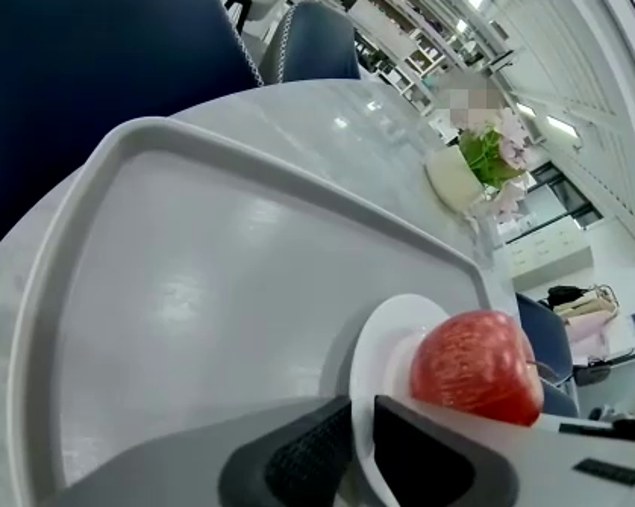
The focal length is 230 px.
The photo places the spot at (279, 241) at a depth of 5.7 in.
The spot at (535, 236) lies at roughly 118.4 in from the camera.
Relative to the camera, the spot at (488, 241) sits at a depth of 20.2 in.
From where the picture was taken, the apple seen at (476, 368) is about 3.5 in away.
